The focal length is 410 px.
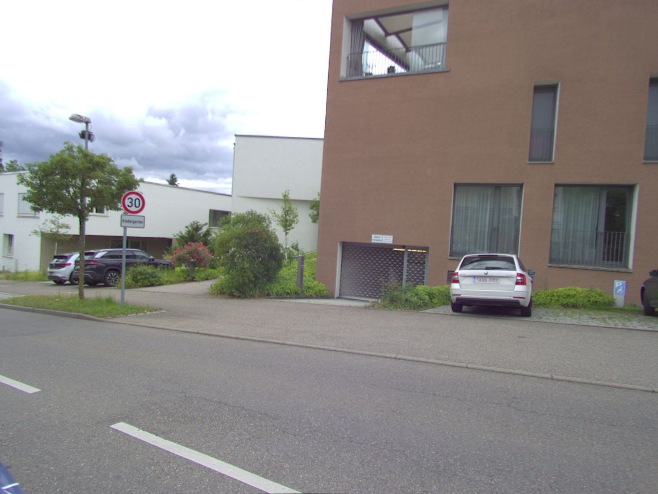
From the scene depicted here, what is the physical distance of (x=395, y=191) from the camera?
15.4 m

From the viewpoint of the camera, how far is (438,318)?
9368mm

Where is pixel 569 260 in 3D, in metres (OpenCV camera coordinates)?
(7.82, 0.43, 13.97)

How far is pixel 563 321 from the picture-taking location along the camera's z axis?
8770mm

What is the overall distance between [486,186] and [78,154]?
13229 mm

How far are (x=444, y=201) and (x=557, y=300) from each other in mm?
4672

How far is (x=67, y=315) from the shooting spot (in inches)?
384

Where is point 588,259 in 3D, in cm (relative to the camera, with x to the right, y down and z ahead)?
(838, 38, 1390)

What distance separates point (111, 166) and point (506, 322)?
10.5 m

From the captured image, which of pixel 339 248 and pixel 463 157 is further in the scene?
pixel 339 248

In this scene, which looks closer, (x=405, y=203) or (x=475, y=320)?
(x=475, y=320)

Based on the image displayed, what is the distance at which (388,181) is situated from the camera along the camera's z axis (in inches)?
611

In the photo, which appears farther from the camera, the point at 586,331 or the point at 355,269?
the point at 355,269

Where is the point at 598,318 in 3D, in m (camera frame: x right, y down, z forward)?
(6.01, 1.55, 9.61)

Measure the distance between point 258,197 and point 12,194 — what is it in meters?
22.3

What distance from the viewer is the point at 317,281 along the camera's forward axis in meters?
16.4

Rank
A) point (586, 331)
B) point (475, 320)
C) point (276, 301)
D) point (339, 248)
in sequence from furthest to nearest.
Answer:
point (339, 248) → point (276, 301) → point (475, 320) → point (586, 331)

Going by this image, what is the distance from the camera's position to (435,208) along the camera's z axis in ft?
49.2

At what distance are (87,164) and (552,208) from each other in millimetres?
13997

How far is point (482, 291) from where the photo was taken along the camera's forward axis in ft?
30.4

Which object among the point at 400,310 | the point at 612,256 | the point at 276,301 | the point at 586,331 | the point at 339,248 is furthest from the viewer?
the point at 339,248

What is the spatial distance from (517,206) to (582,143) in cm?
261

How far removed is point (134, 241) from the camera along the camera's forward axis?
121 ft
